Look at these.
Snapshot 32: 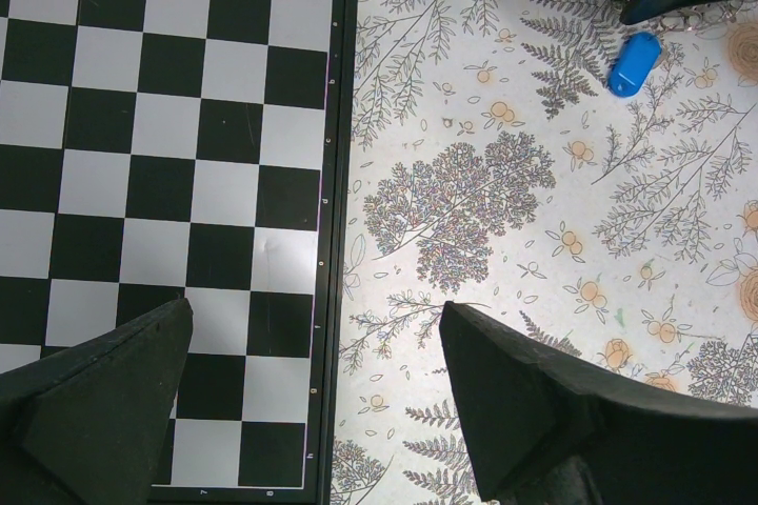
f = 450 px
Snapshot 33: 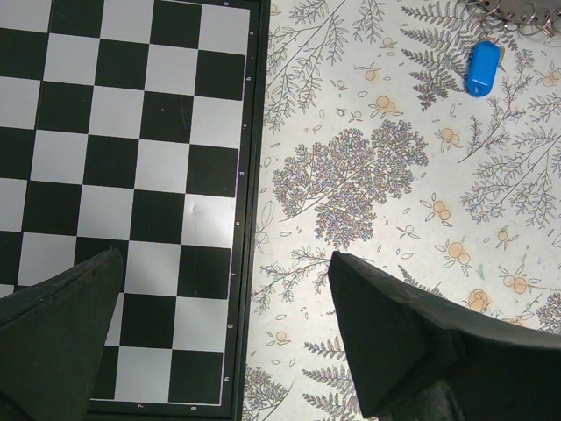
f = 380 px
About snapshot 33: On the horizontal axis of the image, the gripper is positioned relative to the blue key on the left.
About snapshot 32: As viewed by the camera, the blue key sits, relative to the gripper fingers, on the right.
